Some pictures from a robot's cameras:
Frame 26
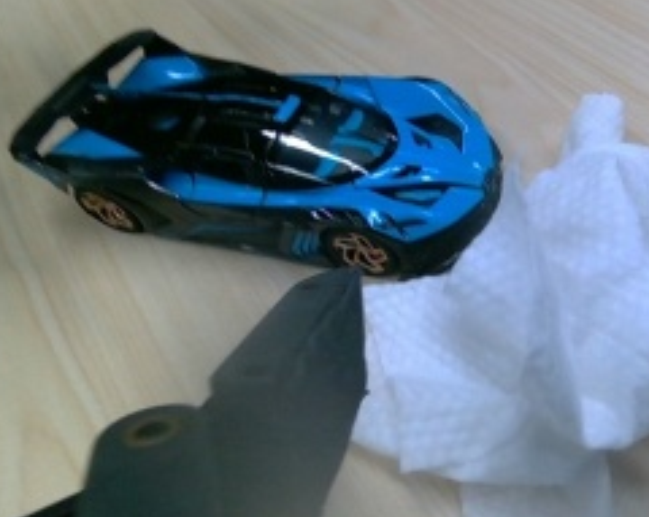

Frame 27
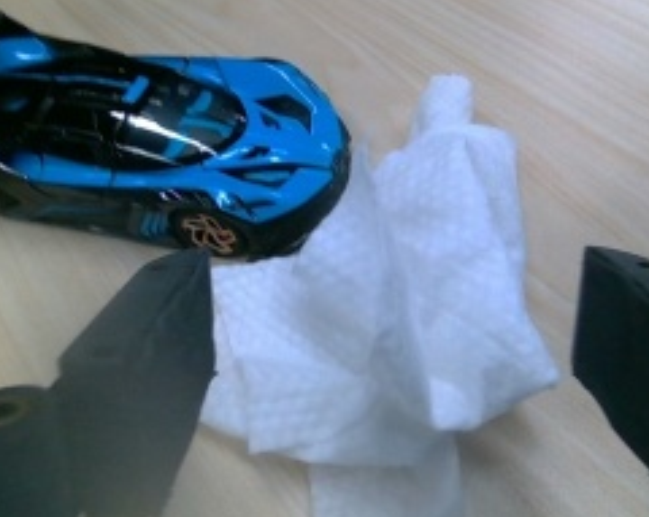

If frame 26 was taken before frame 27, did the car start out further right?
Yes
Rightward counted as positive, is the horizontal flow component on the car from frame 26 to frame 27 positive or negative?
Negative
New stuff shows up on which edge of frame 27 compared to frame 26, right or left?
Right
